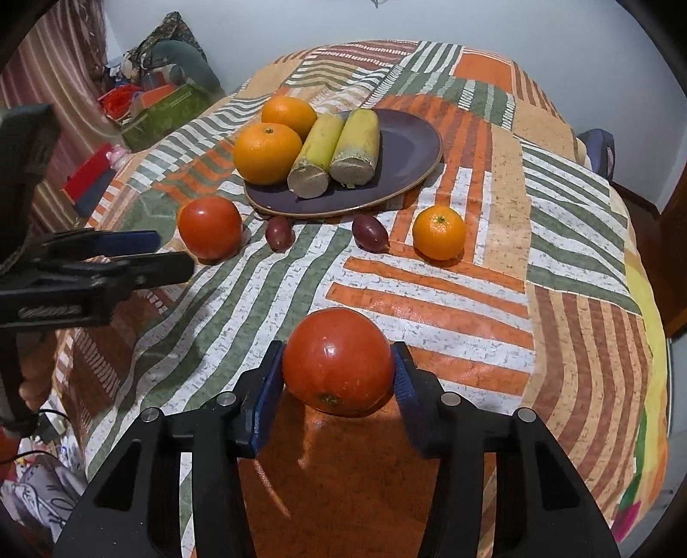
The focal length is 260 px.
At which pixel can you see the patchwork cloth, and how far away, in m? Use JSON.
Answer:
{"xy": [472, 275], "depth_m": 0.150}

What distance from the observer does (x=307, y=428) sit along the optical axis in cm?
10.8

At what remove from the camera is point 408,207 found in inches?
7.17

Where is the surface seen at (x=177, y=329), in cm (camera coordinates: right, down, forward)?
(-10.5, 2.9, 15.2)

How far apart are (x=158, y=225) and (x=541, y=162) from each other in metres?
0.422

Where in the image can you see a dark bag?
(599,148)

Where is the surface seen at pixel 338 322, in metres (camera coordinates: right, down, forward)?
(0.001, 0.015, 0.103)

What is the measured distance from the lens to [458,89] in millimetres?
289

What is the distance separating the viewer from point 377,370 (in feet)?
0.318

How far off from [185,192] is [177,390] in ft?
0.801

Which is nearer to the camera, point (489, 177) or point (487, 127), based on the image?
point (489, 177)

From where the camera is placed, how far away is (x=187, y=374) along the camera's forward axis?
0.132 metres

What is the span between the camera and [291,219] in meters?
0.196

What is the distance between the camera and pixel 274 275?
0.538ft

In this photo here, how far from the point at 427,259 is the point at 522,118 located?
13.57 inches

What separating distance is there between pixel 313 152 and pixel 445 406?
20.0 cm

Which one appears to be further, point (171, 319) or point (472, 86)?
point (472, 86)

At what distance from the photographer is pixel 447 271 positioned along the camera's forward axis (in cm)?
15.5

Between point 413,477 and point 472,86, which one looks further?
point 472,86
